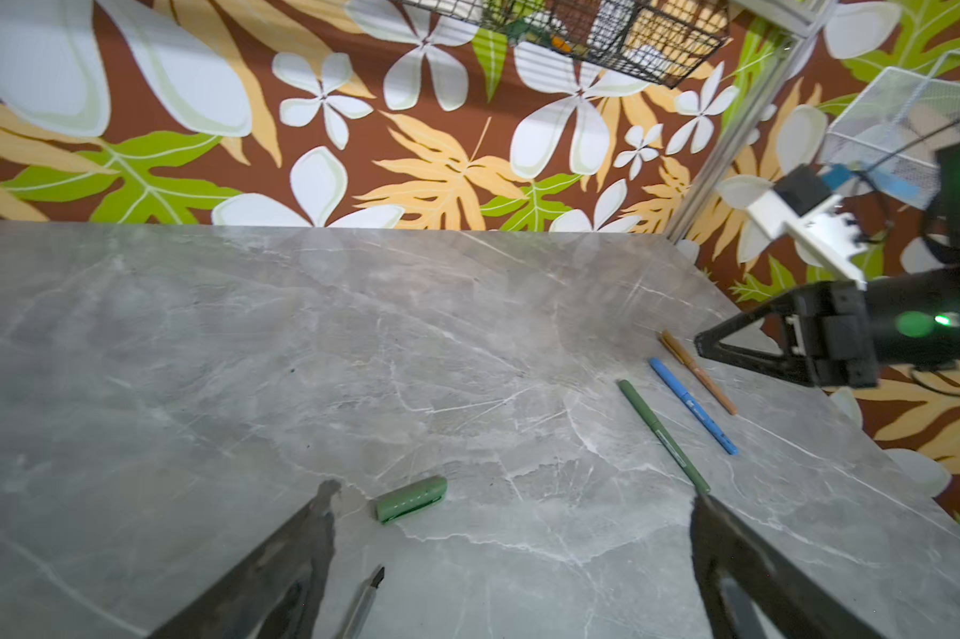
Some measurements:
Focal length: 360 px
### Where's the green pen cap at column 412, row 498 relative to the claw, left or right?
From the hand's current position, the green pen cap at column 412, row 498 is to the left.

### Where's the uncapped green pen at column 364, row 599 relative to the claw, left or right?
From the hand's current position, the uncapped green pen at column 364, row 599 is to the left.

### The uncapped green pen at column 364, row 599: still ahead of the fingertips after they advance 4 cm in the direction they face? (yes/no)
yes

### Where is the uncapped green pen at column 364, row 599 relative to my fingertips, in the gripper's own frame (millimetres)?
The TCP reaches the uncapped green pen at column 364, row 599 after a tool-frame translation of 97 mm left, 182 mm down and 76 mm forward.

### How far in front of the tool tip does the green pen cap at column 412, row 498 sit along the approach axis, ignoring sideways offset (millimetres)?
Only counting the approach direction, the green pen cap at column 412, row 498 is forward of the fingertip plane by 135 mm.

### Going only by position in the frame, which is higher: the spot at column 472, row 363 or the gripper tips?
The spot at column 472, row 363 is higher in the frame.

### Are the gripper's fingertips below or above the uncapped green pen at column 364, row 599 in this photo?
The gripper's fingertips appear above the uncapped green pen at column 364, row 599 in the photo.

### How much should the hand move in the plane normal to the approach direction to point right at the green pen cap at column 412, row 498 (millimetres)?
Aligning the claw with the green pen cap at column 412, row 498 in the gripper's own frame takes 77 mm left and 164 mm down.

